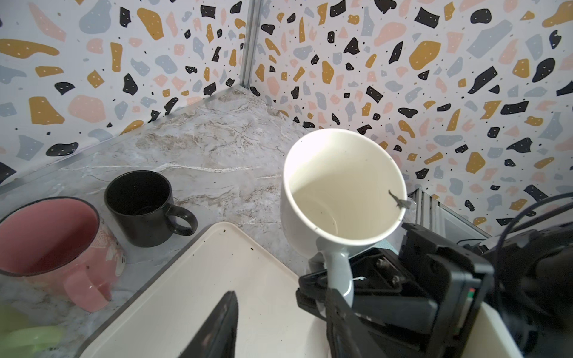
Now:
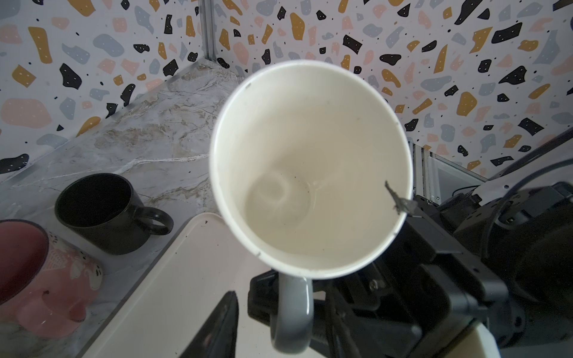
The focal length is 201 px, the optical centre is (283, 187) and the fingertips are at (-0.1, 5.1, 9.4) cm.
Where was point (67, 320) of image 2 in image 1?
[101, 296]
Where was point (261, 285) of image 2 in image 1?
[308, 281]
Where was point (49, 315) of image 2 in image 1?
[88, 288]
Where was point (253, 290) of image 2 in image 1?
[301, 283]
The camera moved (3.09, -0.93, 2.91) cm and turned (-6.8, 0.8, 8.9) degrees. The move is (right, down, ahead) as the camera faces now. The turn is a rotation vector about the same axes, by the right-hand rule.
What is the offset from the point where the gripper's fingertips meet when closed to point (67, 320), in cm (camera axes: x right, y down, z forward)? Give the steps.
Same point in image 1: (101, 296)
Lens distortion: small
Without the rotation = (101, 296) rotated by (6.8, -0.8, -8.9) degrees = (124, 293)
Parallax in x = 124 − 67 = 57 px
Pixels from centre = 124 − 283 = -159 px
Depth = (focal length × move right − pixels from centre × move ahead) ÷ parallax = (201 × 3.09 − (-159) × 2.91) ÷ 57 = (621.09 − (-462.69)) ÷ 57 = 1083.78 ÷ 57 = 19.0 cm
Right of the camera ≈ -20.4 cm
Down from the camera ≈ 11.7 cm
From the fingertips = (right, down, depth) − fingertips = (-20.4, 11.7, 19.0) − (-0.1, 5.1, 9.4) = (-20.3, 6.6, 9.6) cm
Between the fingers? no
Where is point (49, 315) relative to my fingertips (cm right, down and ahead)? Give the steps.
Same point in image 1: (88, 288)
Lens distortion: small
Without the rotation = (88, 288) rotated by (6.8, -0.8, -8.9) degrees = (110, 288)
Parallax in x = 110 − 49 = 61 px
Pixels from centre = 110 − 283 = -173 px
Depth = (focal length × move right − pixels from centre × move ahead) ÷ parallax = (201 × 3.09 − (-173) × 2.91) ÷ 61 = (621.09 − (-503.43)) ÷ 61 = 1124.52 ÷ 61 = 18.4 cm
Right of the camera ≈ -21.5 cm
Down from the camera ≈ 10.9 cm
From the fingertips = (right, down, depth) − fingertips = (-21.5, 10.9, 18.4) − (-0.1, 5.1, 9.4) = (-21.4, 5.8, 9.0) cm
Between the fingers? no
